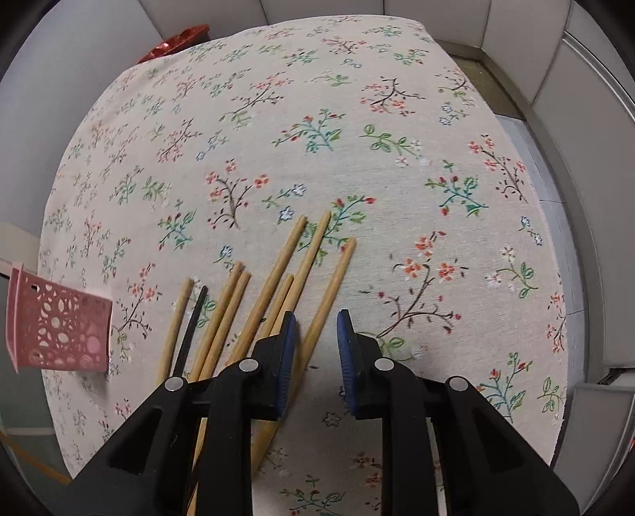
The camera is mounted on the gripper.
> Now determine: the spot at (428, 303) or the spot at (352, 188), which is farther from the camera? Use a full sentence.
Between the spot at (428, 303) and the spot at (352, 188), the more distant from the lens is the spot at (352, 188).
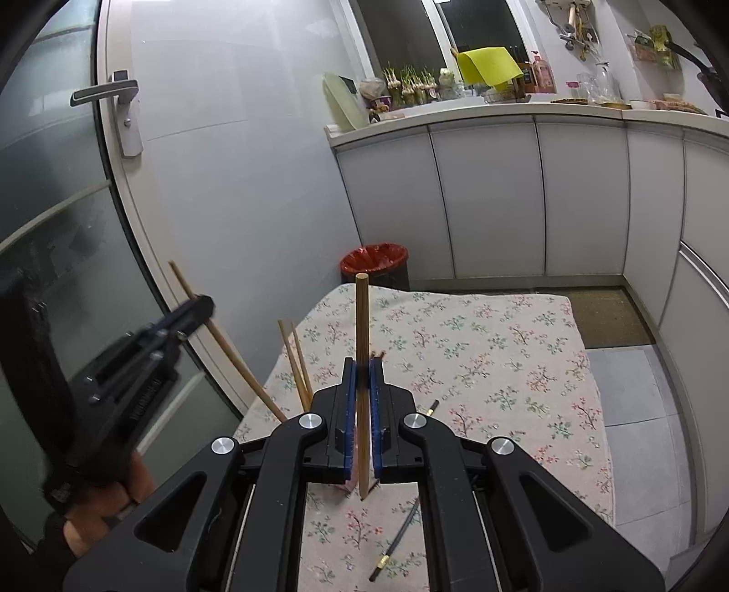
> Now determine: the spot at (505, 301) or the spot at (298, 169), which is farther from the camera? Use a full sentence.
Between the spot at (505, 301) and the spot at (298, 169), the more distant from the lens is the spot at (298, 169).
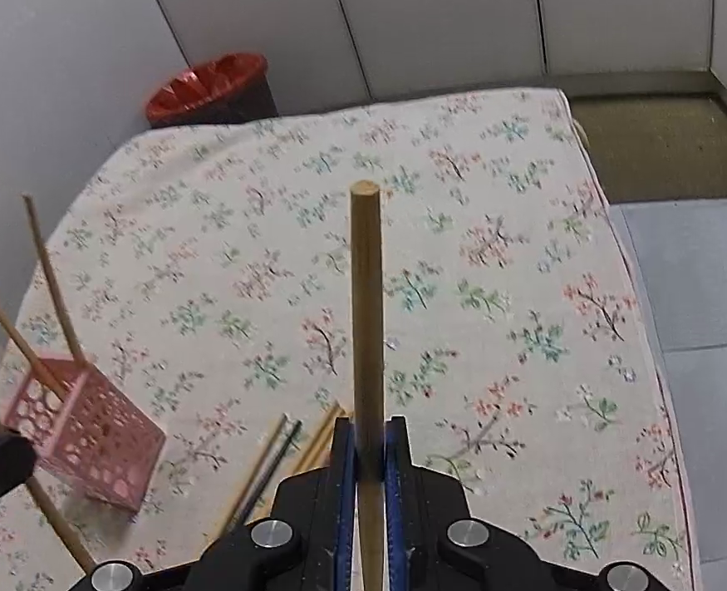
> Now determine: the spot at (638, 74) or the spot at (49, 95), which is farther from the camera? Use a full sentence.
Between the spot at (638, 74) and the spot at (49, 95), the more distant from the lens is the spot at (638, 74).
